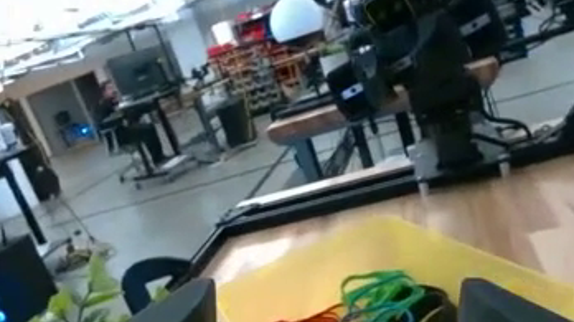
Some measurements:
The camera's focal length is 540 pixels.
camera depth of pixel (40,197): 465.5cm
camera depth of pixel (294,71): 510.9cm
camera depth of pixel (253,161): 474.1cm
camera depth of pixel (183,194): 450.1cm
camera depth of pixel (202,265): 72.8cm
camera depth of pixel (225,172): 470.0cm
